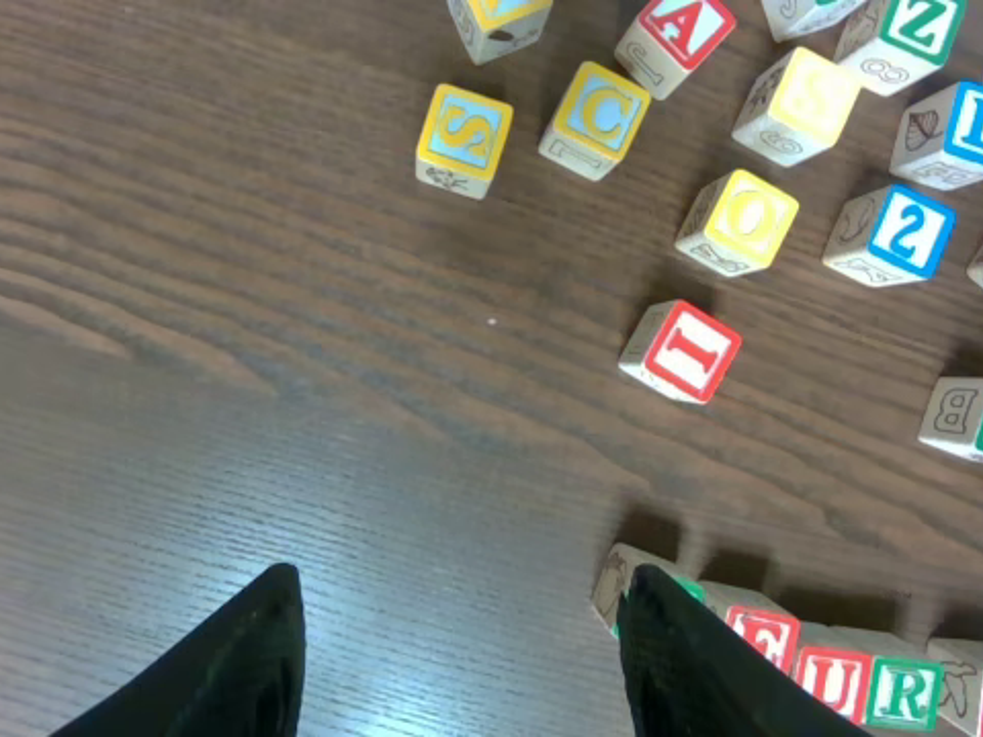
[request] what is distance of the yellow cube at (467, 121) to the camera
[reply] 9.6 inches
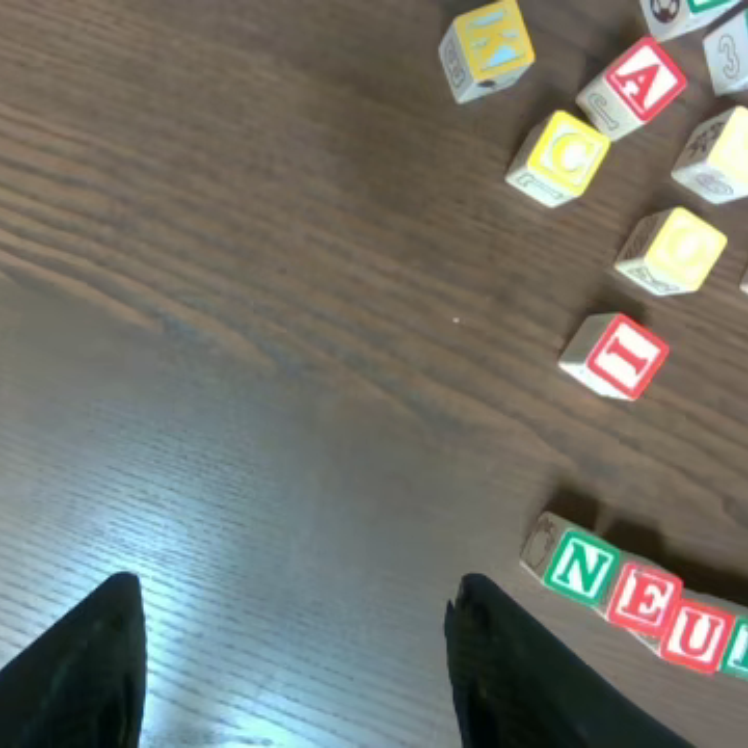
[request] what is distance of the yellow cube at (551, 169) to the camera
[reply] 12.0 inches
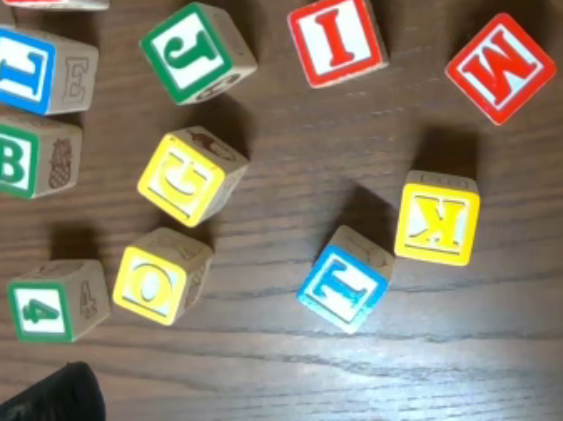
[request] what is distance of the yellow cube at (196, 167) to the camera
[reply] 8.8 inches
